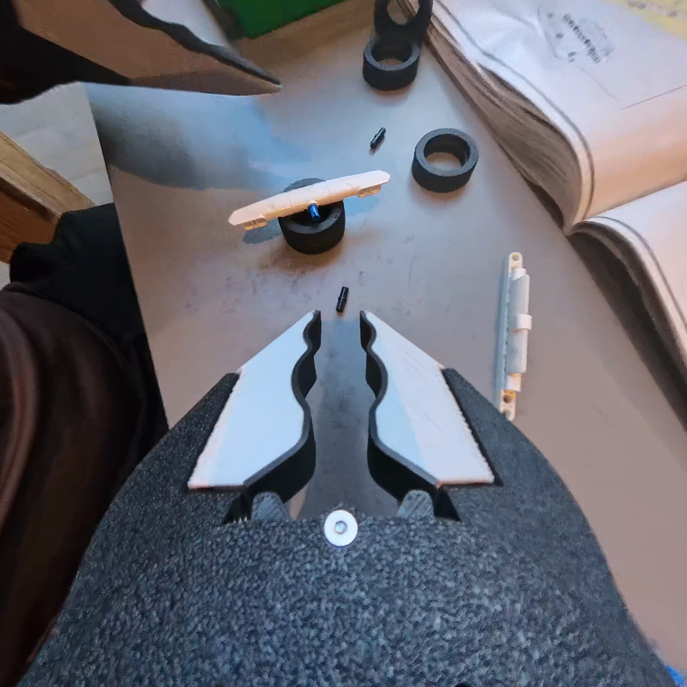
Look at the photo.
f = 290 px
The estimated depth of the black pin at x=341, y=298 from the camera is 18 cm.
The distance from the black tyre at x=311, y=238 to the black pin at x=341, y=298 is 4 cm.
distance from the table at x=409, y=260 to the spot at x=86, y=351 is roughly 28 cm
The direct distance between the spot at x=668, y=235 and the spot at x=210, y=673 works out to 25 cm.
